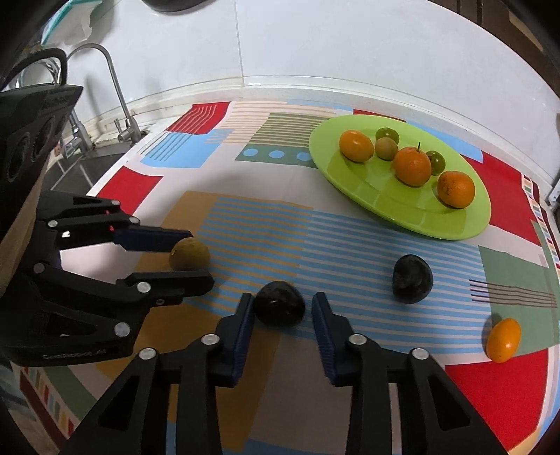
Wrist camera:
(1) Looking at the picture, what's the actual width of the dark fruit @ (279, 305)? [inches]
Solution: 1.0 inches
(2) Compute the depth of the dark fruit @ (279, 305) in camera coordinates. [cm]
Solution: 10.3 centimeters
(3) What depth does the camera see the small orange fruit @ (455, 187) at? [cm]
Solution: 14.1 centimeters
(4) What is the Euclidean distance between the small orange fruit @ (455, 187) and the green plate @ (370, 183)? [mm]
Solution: 83 millimeters
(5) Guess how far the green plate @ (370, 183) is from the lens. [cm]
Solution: 18.1 centimeters
